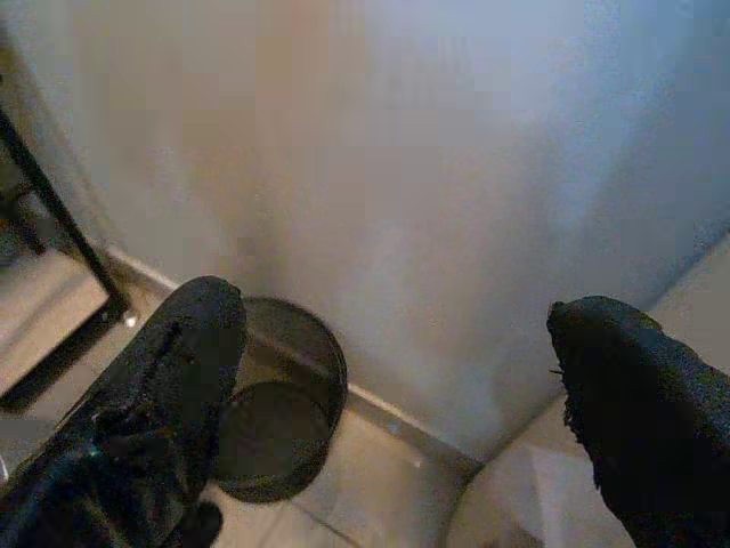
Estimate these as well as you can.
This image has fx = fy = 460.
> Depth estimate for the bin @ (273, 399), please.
About 32.8 inches.
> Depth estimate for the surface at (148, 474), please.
About 2.5 inches.
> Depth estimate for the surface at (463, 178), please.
About 15.1 inches.
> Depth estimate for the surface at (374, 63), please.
About 13.8 inches.
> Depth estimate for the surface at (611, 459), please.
About 3.2 inches.
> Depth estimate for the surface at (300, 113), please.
About 16.8 inches.
